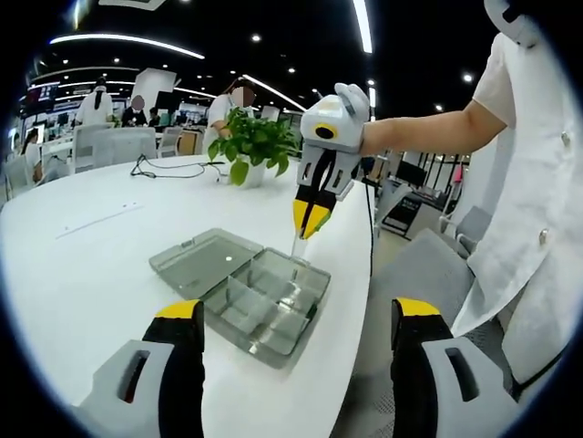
Which is closer: the point at column 292, row 193, the point at column 195, row 112?
The point at column 292, row 193.
Which is closer: the point at column 291, row 98, the point at column 254, row 203?
The point at column 254, row 203.
Which is closer: the point at column 232, row 120, the point at column 164, row 144?
The point at column 232, row 120.
